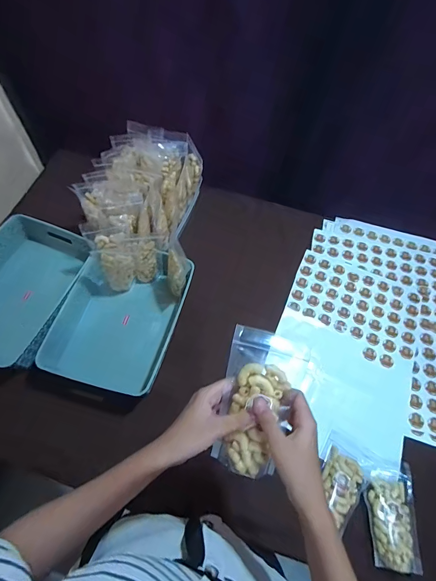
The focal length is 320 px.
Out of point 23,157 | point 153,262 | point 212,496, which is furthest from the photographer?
point 23,157

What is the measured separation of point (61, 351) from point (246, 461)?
0.49 meters

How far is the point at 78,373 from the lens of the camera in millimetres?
652

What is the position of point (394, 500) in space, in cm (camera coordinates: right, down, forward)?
(32.1, 38.3, 58.6)

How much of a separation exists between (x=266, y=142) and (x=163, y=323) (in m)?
0.53

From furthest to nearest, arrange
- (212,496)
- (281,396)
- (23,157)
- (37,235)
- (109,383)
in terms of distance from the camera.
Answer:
(23,157) > (37,235) > (109,383) > (212,496) > (281,396)

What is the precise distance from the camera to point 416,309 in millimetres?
795

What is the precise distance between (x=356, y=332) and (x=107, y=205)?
0.65 meters

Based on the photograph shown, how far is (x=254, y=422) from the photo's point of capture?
0.38 meters

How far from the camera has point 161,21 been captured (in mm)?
645

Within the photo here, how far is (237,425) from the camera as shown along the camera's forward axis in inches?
14.68

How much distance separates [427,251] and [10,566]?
3.361ft

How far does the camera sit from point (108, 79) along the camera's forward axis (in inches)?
40.49

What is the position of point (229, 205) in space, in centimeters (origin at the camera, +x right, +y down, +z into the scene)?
(3.2, -23.8, 90.1)

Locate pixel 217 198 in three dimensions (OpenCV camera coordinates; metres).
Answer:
(-0.001, -0.259, 0.903)

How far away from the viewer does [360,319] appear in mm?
776

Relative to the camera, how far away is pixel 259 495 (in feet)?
1.98

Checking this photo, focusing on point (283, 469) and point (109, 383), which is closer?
point (283, 469)

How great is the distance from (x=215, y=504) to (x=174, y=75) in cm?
87.8

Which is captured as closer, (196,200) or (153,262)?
(153,262)

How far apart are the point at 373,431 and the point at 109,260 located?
25.44 inches

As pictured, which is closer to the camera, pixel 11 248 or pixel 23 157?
pixel 11 248

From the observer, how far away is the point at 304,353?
2.409 feet
